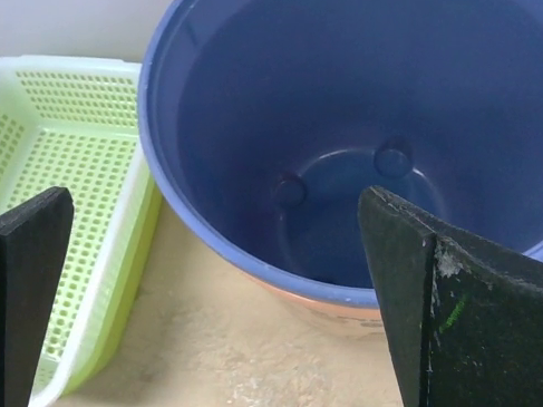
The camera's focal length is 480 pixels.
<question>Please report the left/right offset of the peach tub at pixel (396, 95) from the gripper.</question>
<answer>16.2 cm right.</answer>
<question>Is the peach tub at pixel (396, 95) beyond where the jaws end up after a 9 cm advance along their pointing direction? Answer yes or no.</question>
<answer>Yes.</answer>
